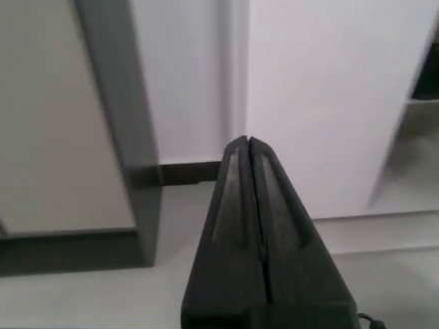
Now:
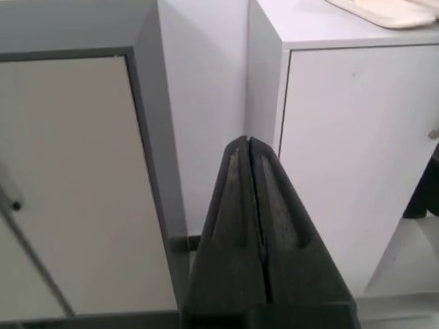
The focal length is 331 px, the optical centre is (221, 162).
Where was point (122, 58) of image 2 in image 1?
out of view
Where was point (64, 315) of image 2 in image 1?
out of view
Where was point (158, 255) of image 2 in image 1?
[99, 129]
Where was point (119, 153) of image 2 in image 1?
out of view
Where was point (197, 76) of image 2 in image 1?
out of view
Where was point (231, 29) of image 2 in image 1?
out of view
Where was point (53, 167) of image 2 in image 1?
out of view
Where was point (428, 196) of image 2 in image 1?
out of view
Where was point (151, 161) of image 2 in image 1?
out of view
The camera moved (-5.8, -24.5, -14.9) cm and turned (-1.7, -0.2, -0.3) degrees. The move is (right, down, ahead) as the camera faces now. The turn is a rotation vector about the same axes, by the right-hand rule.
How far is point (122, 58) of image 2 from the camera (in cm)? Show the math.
Match in image 1: out of view, so can't triangulate
Depth: about 38.3 cm
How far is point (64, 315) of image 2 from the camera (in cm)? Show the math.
Match in image 1: out of view, so can't triangulate
Depth: about 76.1 cm
